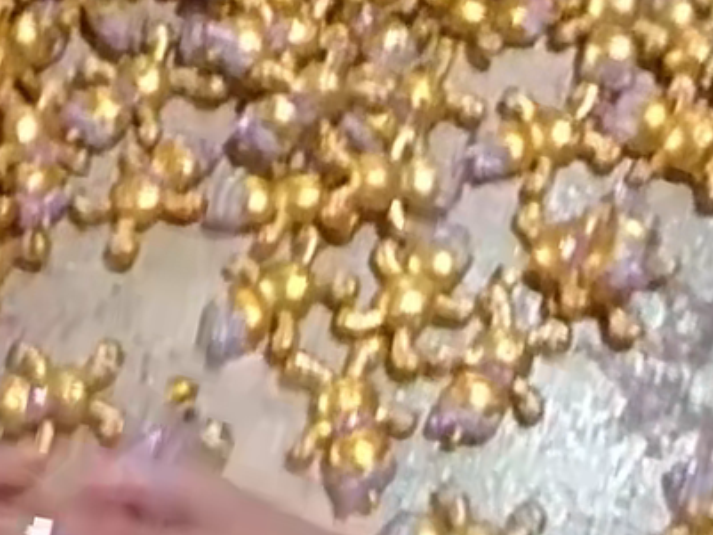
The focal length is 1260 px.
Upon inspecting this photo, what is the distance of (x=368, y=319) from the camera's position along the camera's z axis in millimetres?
889

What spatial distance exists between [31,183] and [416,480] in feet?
1.12

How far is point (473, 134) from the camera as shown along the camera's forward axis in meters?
0.95

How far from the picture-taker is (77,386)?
0.87 m

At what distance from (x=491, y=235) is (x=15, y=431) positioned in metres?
0.36

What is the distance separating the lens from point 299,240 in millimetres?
913

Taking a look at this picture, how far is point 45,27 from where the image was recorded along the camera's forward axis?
0.95m

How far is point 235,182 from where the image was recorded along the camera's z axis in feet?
3.04

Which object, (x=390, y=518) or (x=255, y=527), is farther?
(x=390, y=518)

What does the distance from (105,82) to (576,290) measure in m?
0.38

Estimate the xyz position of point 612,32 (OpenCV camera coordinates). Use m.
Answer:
(0.195, -0.179, 0.956)

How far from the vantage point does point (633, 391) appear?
899 mm

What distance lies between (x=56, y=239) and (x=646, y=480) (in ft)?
1.51

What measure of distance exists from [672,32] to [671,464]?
0.33 metres

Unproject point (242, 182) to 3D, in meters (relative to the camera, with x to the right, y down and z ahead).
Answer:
(-0.084, -0.063, 0.923)

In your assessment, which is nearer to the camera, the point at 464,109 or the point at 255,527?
the point at 255,527

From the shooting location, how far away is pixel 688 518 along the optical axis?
85.5cm

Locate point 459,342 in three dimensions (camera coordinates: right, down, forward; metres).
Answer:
(0.072, 0.052, 0.885)

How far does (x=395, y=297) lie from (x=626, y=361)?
0.17 meters

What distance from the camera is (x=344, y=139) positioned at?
3.004 feet
